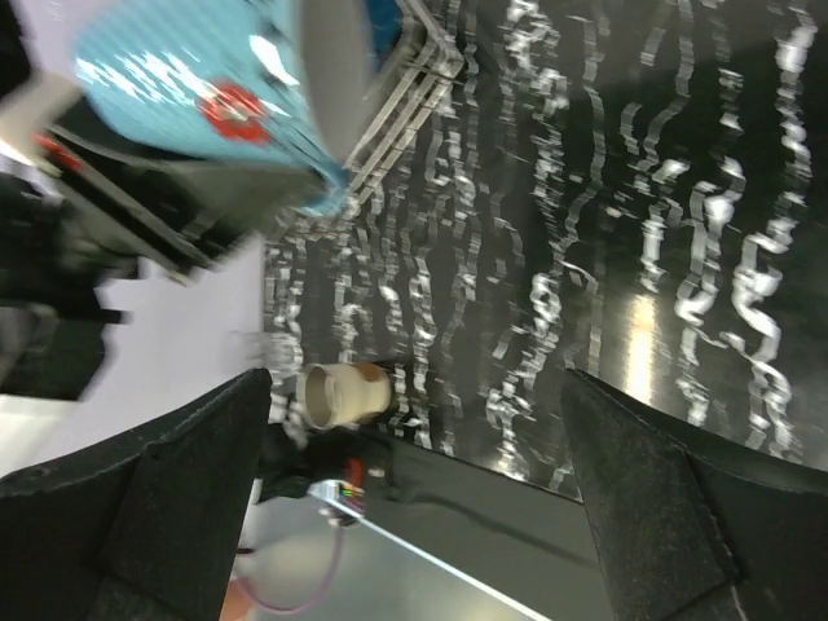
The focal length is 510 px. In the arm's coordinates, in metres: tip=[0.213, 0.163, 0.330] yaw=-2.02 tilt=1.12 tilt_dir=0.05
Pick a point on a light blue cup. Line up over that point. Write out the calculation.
Light blue cup: at (225, 80)
Spot straight below the gripper: (724, 351)
Error right in the image: about -0.066 m
Error up in the image: about 0.106 m
Image right, in the arm's axes = (cos(yaw), sin(yaw)) = (cos(-2.02), sin(-2.02)) = (-0.434, -0.901)
Image up, in the arm's axes = (-sin(yaw), cos(yaw)) = (0.901, -0.434)
Move = error right * image right + error up * image up = -0.066 * (-0.434, -0.901) + 0.106 * (0.901, -0.434) = (0.124, 0.013) m
Target = tip + move = (0.213, 0.163) + (0.124, 0.013) = (0.337, 0.176) m
Length of the move = sqrt(0.124^2 + 0.013^2) = 0.125 m
Lined up before the move (within 0.02 m)? 0.125 >= 0.02, so no
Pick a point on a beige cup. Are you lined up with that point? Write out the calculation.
Beige cup: at (338, 395)
Spot straight below the gripper: (724, 351)
Error right in the image: about -0.372 m
Error up in the image: about -0.051 m
Image right, in the arm's axes = (cos(yaw), sin(yaw)) = (cos(-2.02), sin(-2.02)) = (-0.434, -0.901)
Image up, in the arm's axes = (-sin(yaw), cos(yaw)) = (0.901, -0.434)
Move = error right * image right + error up * image up = -0.372 * (-0.434, -0.901) + (-0.051) * (0.901, -0.434) = (0.115, 0.357) m
Target = tip + move = (0.213, 0.163) + (0.115, 0.357) = (0.328, 0.520) m
Length of the move = sqrt(0.115^2 + 0.357^2) = 0.375 m
Lined up (within 0.02 m)? 0.375 >= 0.02, so no
